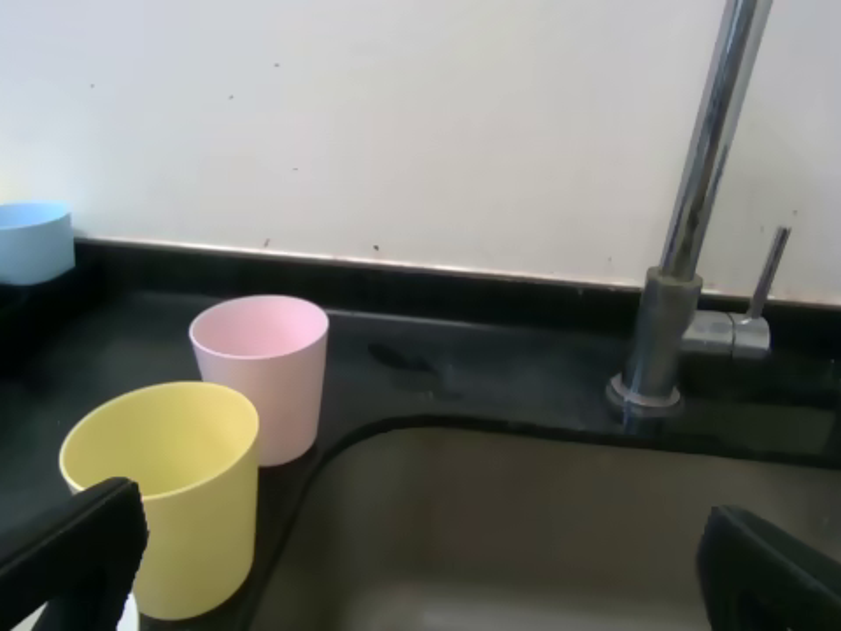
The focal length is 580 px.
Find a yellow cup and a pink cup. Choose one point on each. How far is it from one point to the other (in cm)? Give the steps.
Yellow cup: at (169, 437), depth ≈ 28.0 cm
Pink cup: at (258, 333), depth ≈ 36.2 cm
Offset across the image ≈ 5.3 cm
Depth offset = 36.2 − 28.0 = 8.2 cm
Straight-line distance = √(offset across the image² + depth offset²) = √(5.3² + 8.2²) = 9.8 cm
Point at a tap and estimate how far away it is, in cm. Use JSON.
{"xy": [675, 330], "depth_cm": 38.6}
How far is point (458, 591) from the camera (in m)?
0.38
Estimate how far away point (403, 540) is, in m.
0.38
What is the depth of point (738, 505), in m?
0.38
